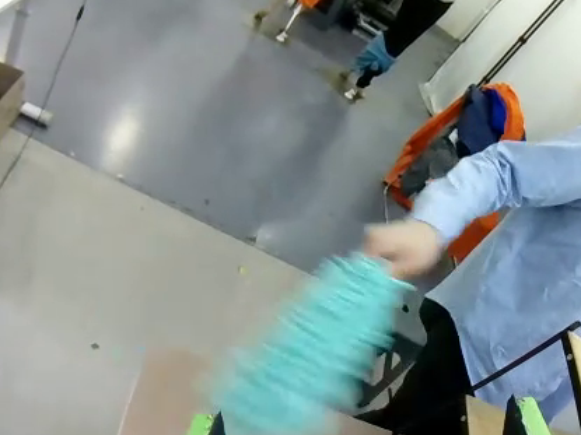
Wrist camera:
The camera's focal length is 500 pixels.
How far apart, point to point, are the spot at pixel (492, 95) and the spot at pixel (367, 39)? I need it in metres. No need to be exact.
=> Approximately 2.3 meters.
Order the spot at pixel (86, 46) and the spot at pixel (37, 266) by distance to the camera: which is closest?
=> The spot at pixel (37, 266).
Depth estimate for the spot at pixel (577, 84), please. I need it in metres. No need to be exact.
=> Approximately 2.9 meters.
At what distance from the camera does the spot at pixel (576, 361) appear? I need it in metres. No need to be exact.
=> Approximately 0.5 meters.
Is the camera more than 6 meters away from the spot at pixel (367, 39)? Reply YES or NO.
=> NO.
